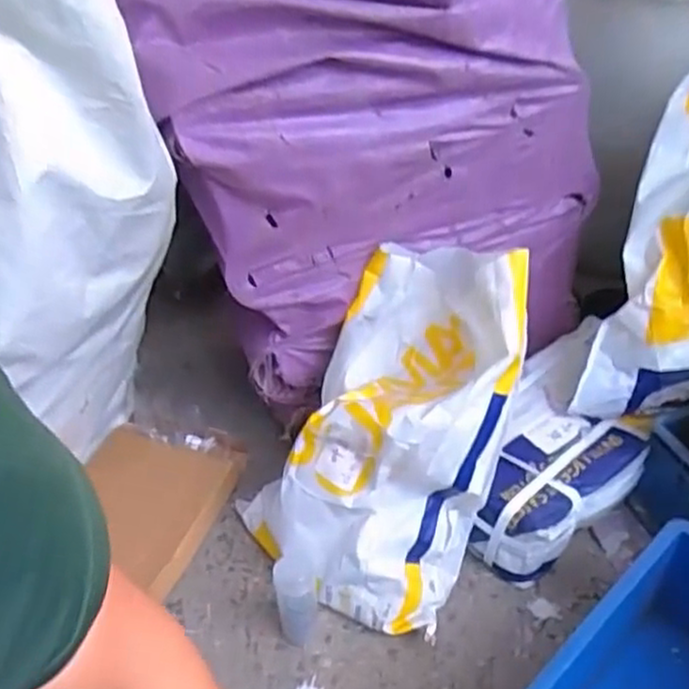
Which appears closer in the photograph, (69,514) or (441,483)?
(69,514)

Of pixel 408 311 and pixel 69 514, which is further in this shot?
pixel 408 311

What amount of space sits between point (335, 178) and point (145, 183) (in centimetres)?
20.4

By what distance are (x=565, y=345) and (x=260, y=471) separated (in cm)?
46.4

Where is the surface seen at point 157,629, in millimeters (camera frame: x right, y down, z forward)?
(-97, 150, 367)

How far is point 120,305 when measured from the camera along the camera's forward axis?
789 mm

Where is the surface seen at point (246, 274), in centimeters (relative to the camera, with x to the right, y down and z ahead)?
(-10.8, -7.2, 85.1)

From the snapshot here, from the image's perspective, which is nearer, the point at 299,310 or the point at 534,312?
the point at 299,310

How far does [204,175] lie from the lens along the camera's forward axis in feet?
2.537

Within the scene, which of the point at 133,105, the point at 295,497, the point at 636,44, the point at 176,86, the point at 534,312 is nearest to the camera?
the point at 133,105

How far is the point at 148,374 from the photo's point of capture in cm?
115.4

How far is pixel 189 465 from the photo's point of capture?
95.7 cm

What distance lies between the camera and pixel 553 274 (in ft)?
3.088

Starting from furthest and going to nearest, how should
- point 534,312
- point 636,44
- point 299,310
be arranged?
point 636,44
point 534,312
point 299,310

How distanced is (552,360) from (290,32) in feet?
1.635

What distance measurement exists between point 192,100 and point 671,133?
49.5 cm

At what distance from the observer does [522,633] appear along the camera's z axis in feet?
2.557

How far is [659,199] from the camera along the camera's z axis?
2.597 feet

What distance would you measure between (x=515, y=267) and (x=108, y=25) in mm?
375

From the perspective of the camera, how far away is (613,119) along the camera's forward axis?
3.999 feet

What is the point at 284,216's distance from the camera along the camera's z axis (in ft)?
2.631

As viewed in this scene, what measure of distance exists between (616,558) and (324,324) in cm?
46.7

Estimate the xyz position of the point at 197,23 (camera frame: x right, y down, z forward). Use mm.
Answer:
(-128, -280, 711)
